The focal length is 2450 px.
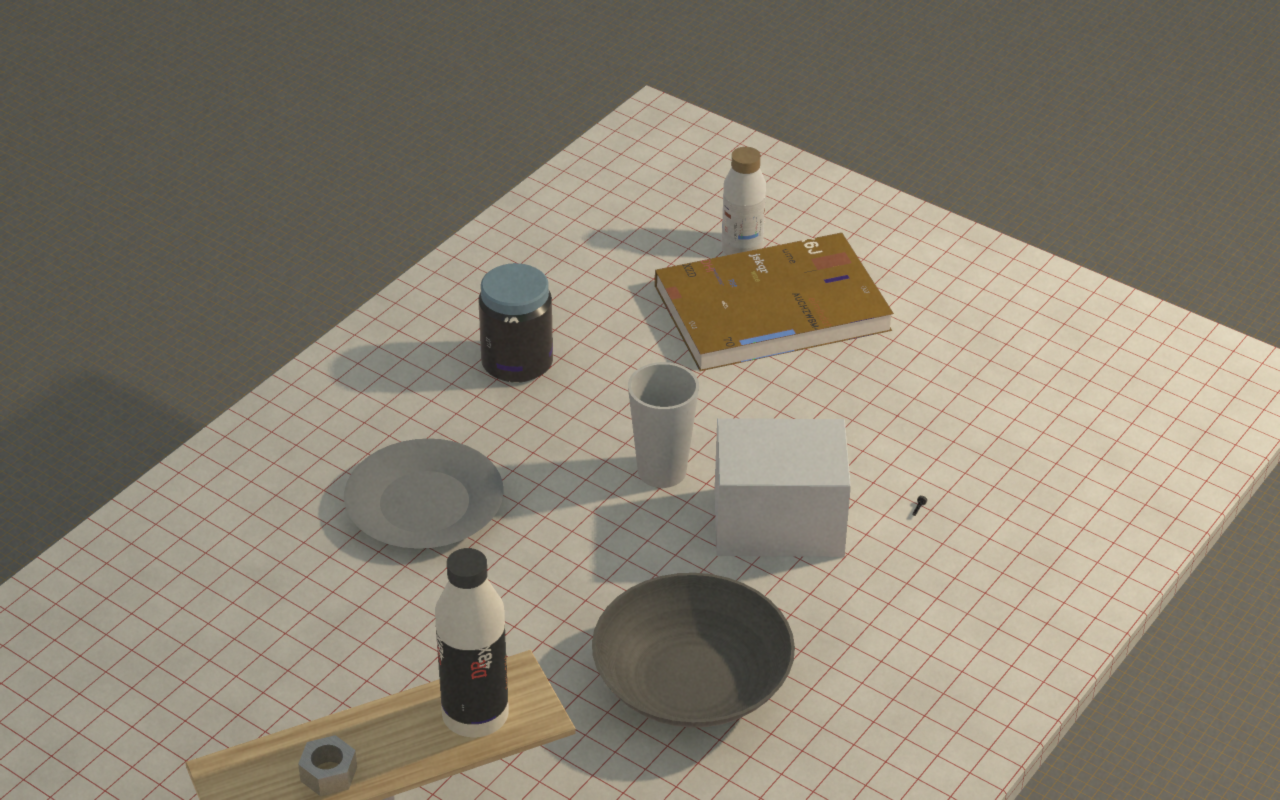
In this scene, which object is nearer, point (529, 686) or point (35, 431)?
point (529, 686)

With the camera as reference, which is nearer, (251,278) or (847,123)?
(251,278)

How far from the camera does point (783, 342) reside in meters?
2.456

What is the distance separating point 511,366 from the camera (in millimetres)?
2407

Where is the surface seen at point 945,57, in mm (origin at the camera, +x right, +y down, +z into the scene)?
(503, -564, 4044)

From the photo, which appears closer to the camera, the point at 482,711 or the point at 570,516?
the point at 482,711

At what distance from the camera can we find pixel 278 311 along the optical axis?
354.0 centimetres

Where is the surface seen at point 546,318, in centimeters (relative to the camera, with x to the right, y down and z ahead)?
(-9.1, -7.9, 238.9)

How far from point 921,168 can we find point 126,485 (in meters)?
1.333

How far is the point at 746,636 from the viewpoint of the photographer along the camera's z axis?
7.069 ft

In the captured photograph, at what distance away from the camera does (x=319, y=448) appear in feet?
7.724

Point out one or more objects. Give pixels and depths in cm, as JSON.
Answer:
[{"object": "bottle", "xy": [743, 203], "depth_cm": 252.9}, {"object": "bowl", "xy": [693, 649], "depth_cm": 215.6}]

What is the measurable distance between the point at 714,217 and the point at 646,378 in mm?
394

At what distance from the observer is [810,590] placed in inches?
87.28

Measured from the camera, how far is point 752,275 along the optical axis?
2521 mm

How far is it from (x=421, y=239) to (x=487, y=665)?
73.91 inches

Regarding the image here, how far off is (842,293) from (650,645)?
20.16 inches

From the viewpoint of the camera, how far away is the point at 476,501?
228.9cm
